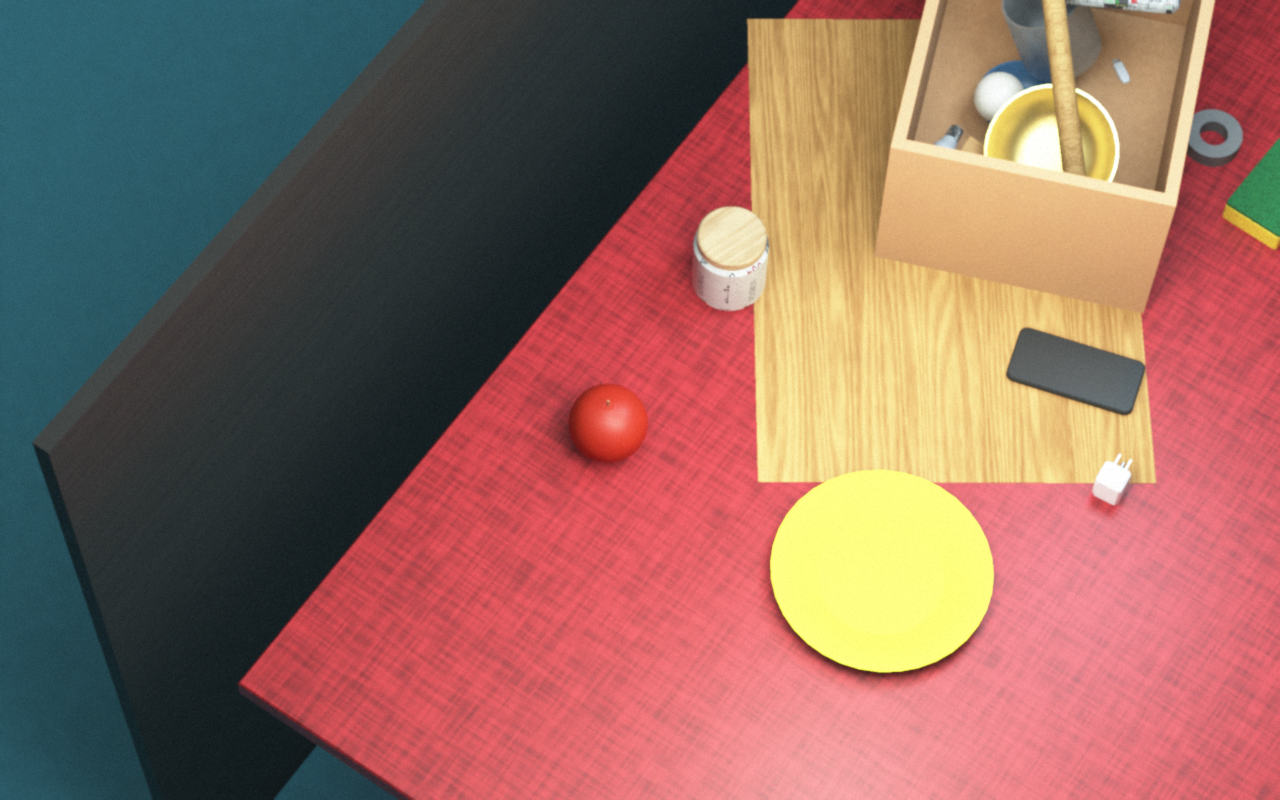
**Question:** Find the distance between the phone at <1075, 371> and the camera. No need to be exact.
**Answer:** 341 centimetres

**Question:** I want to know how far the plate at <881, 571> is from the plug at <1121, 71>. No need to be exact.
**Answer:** 69 centimetres

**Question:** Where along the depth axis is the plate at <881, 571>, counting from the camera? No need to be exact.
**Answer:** 330 centimetres

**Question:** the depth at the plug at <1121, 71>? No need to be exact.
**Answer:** 360 centimetres

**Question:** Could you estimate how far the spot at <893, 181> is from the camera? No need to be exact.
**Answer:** 335 centimetres

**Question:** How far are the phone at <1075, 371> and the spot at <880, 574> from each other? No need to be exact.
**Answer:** 33 centimetres

